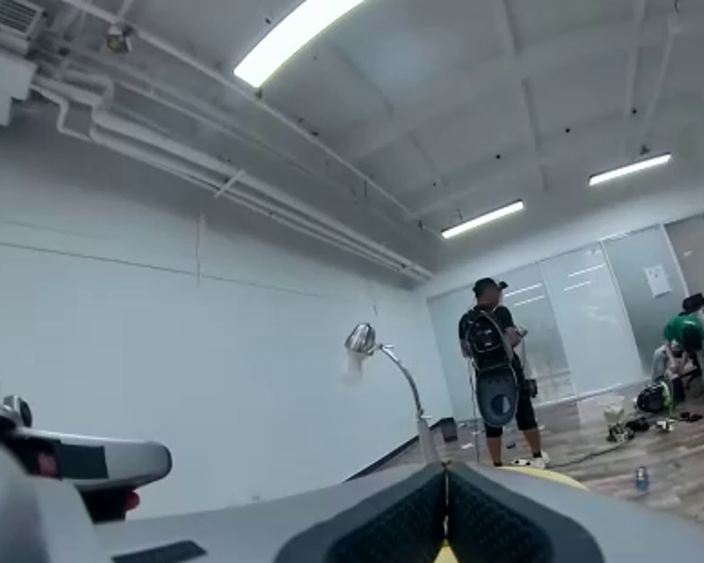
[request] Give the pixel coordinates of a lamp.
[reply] (360, 340)
